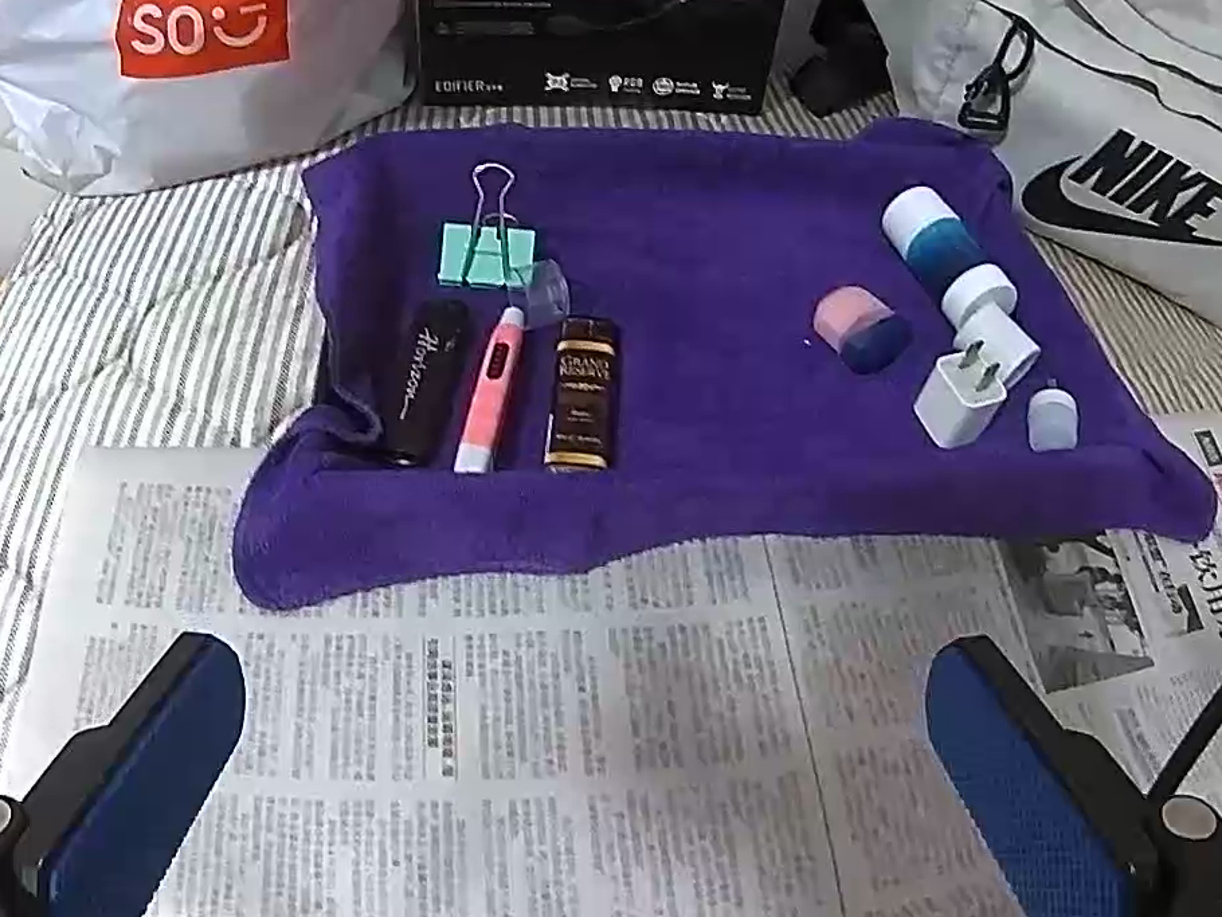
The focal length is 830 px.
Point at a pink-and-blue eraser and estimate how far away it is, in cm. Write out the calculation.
Pixel: (856, 329)
Opposite edges: (826, 294), (894, 361)
Size in pixels = sqrt((894 - 826)**2 + (361 - 294)**2) = 95 px
Actual size ~ 4.2 cm
Depth = focal length * actual size / size in pixels = 830 * 4.2 / 95 = 36.7 cm
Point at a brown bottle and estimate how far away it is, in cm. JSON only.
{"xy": [583, 394], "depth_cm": 31.8}
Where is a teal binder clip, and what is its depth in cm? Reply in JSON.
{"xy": [485, 250], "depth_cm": 36.1}
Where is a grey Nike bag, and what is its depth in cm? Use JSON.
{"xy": [1135, 106], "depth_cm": 35.1}
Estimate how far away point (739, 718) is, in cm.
25.4
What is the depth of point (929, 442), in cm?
32.6
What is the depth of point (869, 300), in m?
0.349
